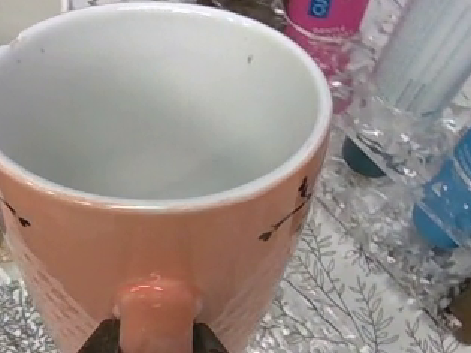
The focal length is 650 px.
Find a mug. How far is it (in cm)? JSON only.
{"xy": [150, 105], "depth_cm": 18.1}
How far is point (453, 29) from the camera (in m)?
0.212
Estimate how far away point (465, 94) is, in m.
0.322
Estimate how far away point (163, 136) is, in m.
0.185
